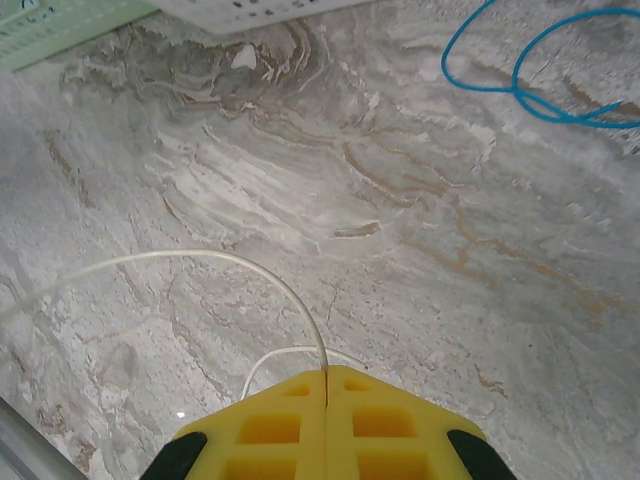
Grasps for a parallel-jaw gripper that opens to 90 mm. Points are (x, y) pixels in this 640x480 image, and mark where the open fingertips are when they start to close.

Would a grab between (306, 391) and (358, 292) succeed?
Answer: Yes

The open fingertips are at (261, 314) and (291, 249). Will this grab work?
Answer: No

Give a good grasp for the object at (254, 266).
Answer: [[311, 377], [346, 302]]

